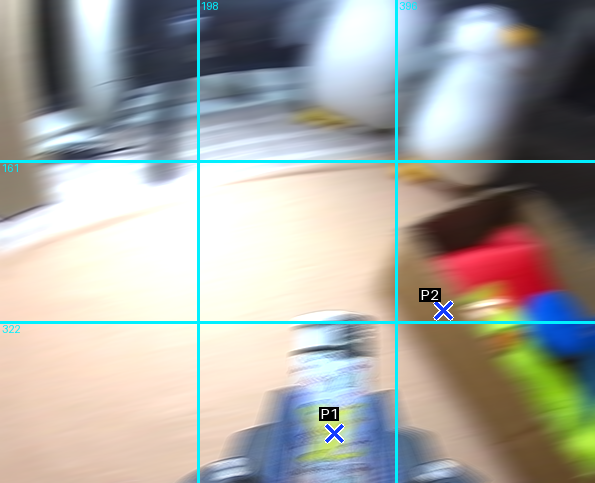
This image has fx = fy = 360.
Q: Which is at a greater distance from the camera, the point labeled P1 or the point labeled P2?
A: The point labeled P2
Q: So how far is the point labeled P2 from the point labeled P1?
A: 5.3 inches
